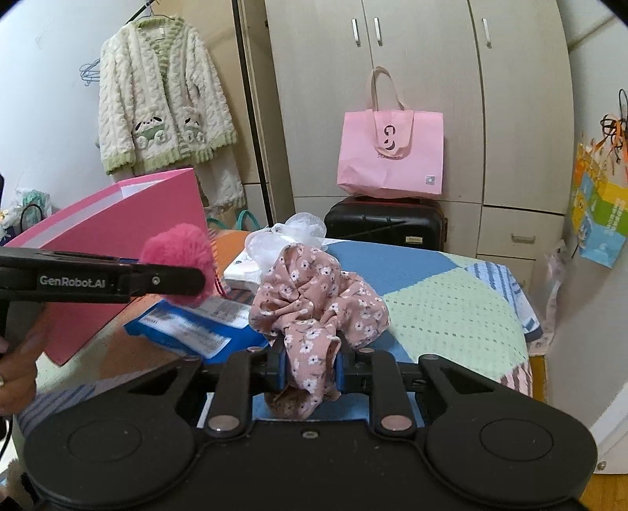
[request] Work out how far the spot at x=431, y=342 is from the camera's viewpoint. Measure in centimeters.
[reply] Somewhere near 19.6 cm.
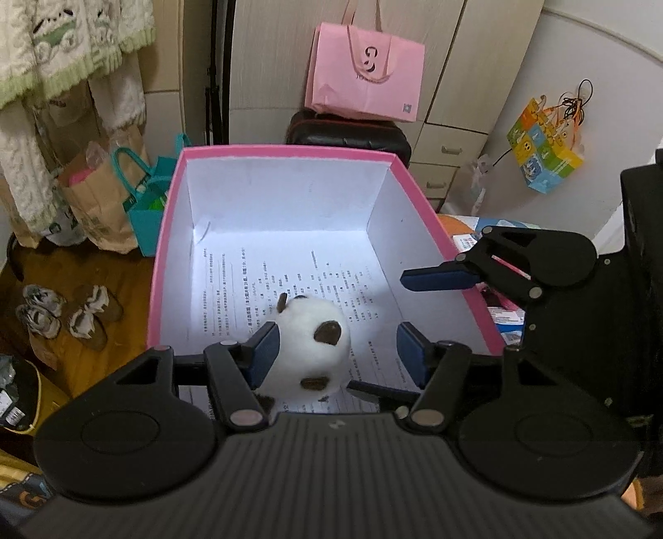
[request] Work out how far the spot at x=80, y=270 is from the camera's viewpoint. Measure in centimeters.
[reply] Somewhere near 91.3 cm.
